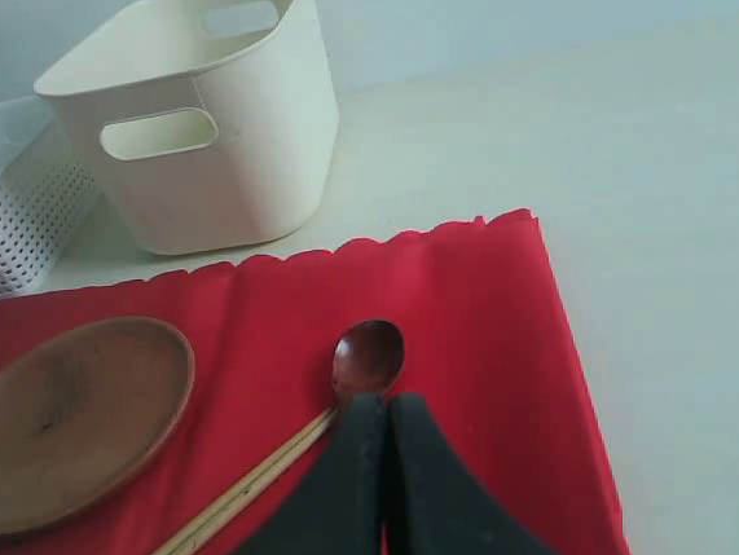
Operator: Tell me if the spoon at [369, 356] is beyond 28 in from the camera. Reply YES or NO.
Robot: NO
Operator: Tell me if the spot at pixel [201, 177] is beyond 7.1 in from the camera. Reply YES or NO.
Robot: YES
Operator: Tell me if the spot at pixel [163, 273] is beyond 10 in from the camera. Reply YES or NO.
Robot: YES
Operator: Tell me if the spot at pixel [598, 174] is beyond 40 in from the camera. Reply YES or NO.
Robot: NO
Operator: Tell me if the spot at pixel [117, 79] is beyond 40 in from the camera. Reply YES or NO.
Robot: NO
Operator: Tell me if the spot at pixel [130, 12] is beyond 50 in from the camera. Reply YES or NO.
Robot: NO
